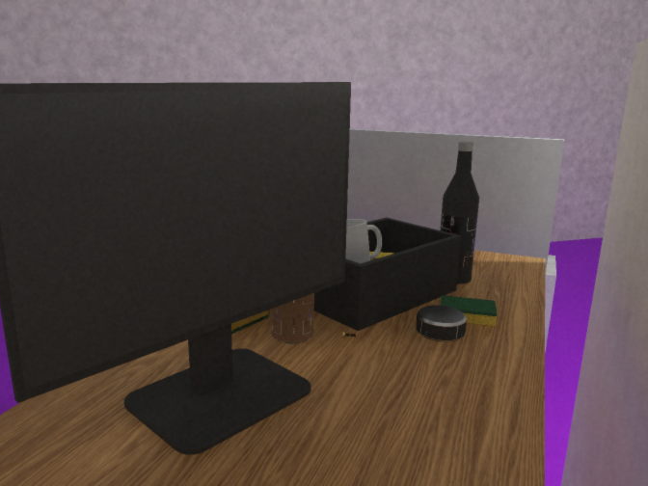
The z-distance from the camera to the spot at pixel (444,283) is 115.3cm.
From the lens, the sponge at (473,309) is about 103.3cm away.
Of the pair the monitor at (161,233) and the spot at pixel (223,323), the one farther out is the spot at pixel (223,323).
